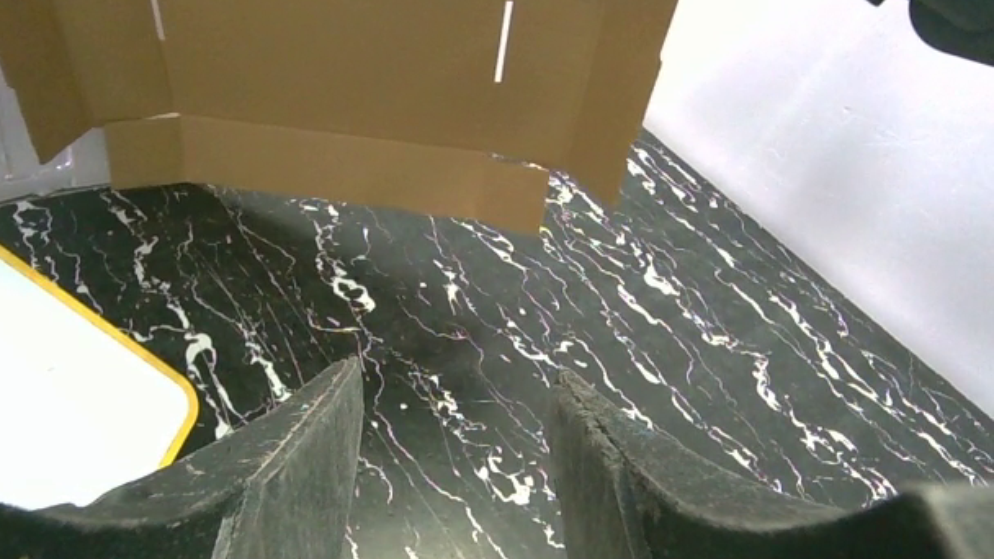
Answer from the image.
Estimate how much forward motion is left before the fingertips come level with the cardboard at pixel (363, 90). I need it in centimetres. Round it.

Something like 31 centimetres.

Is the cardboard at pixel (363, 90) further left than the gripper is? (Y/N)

Y.

